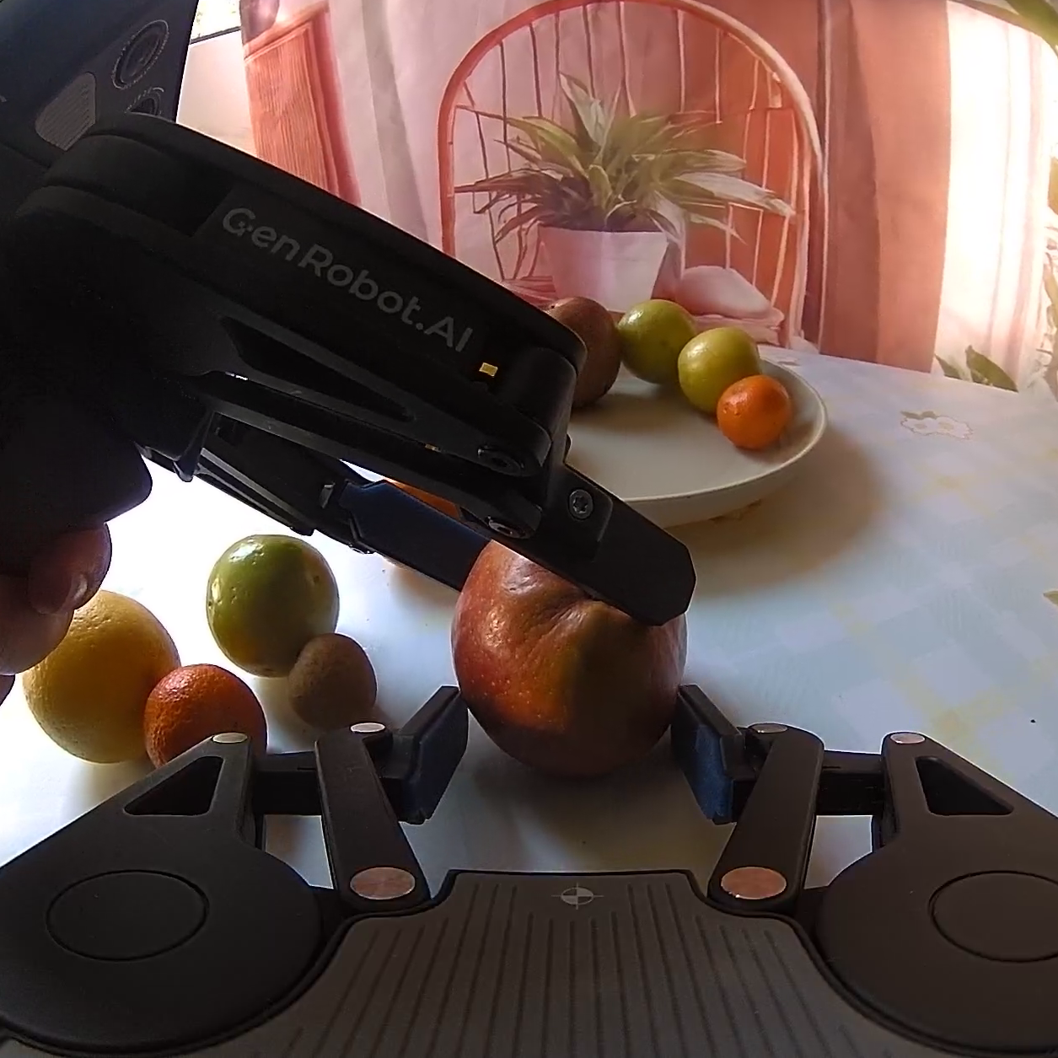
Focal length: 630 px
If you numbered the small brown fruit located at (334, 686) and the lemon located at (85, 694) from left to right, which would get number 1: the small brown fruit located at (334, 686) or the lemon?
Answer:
The lemon.
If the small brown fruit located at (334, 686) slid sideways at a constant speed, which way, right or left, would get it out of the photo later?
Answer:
Right.
